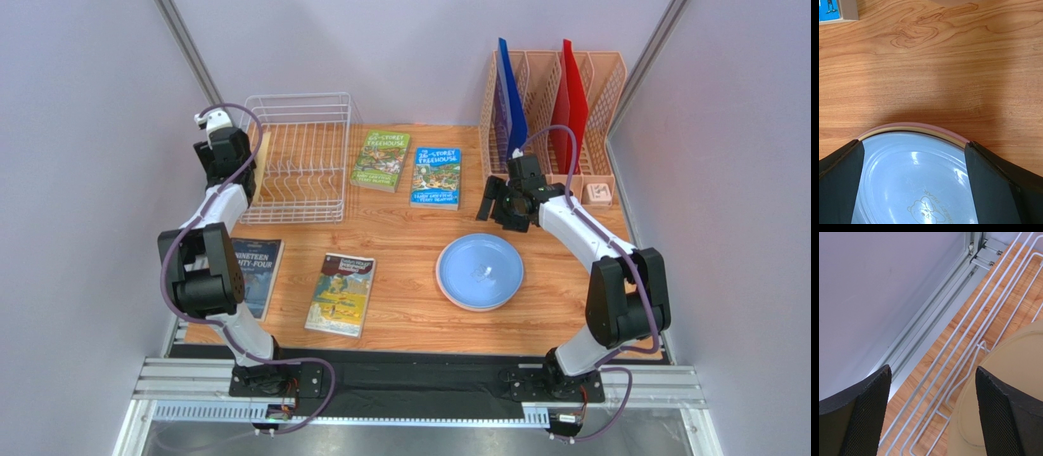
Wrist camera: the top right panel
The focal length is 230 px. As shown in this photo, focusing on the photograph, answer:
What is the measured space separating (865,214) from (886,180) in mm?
63

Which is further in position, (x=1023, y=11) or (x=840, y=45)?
(x=840, y=45)

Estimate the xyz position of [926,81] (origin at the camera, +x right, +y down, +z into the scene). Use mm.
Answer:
(-5, -29, 222)

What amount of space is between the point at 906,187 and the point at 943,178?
45 millimetres

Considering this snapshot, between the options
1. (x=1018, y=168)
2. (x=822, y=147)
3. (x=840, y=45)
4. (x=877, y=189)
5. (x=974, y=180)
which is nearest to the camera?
(x=1018, y=168)

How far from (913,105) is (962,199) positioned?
103mm

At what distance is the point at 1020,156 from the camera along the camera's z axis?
0.739 ft

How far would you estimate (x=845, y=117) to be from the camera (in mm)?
258

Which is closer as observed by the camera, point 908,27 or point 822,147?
point 908,27

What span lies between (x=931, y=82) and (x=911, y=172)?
9.2 centimetres

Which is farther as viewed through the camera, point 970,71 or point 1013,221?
point 970,71

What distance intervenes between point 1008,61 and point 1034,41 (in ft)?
0.08

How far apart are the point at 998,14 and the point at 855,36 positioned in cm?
13.3

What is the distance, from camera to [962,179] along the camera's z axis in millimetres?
215

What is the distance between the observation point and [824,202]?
8.5cm

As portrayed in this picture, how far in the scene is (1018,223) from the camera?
73 mm

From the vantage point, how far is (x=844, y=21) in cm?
20.2

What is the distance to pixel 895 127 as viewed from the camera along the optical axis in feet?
0.67

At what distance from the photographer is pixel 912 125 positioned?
0.20 meters

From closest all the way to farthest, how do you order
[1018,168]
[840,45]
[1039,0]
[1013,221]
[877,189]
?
[1013,221], [1018,168], [1039,0], [840,45], [877,189]

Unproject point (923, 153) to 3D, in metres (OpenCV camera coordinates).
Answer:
(-0.007, 0.039, 0.216)

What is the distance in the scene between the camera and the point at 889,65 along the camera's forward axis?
0.23 metres

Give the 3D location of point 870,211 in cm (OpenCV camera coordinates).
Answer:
(-7.2, 11.8, 26.5)
